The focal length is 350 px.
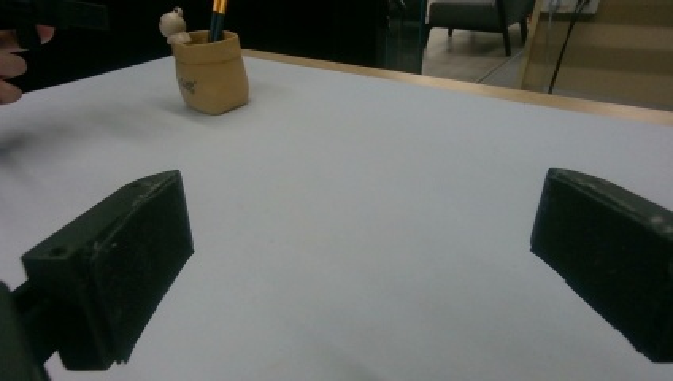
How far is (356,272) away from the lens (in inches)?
7.62

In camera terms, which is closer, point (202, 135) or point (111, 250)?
point (111, 250)

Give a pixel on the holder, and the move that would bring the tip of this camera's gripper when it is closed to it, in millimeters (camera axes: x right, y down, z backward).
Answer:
(211, 72), offset (-141, -132, -253)

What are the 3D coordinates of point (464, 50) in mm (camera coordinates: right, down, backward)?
(1206, -1319, -3232)

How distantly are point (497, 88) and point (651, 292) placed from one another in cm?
46.5

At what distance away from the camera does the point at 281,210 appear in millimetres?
244

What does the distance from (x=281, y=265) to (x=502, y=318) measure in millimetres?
118

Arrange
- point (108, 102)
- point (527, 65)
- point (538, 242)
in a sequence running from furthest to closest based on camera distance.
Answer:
point (527, 65) → point (108, 102) → point (538, 242)

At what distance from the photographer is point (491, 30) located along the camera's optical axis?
2.97 metres

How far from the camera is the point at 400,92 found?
0.42 metres

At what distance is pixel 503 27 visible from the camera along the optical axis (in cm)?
291.5

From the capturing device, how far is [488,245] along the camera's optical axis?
203mm

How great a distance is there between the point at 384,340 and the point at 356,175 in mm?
142

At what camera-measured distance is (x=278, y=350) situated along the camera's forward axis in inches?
6.24

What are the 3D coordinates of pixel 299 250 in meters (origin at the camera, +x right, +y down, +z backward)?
(-0.022, 0.036, -0.210)

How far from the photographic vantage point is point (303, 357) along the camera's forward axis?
0.15m

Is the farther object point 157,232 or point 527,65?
point 527,65

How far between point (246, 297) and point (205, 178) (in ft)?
0.44
